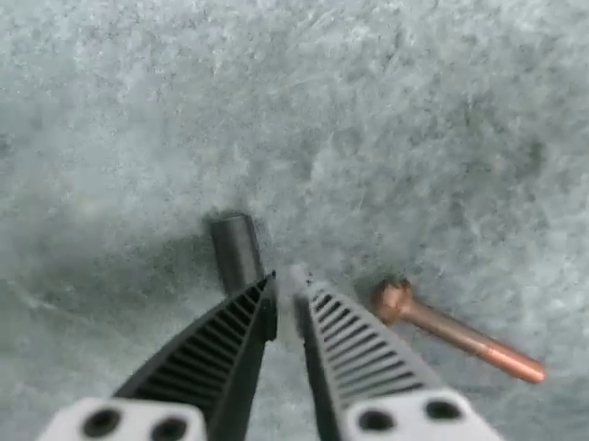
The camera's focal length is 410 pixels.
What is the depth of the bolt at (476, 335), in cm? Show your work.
Actual span: about 7.4 cm
Endpoints: (374, 293), (539, 362)
Apparent span = sqrt((539 - 374)^2 + (362 - 293)^2) = 179 px
Distance = focal length * actual span / apparent span = 410 * 7.4 / 179 = 16.9 cm
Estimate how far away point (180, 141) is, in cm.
18.7
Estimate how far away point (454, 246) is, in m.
0.178
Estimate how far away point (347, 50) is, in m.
0.187
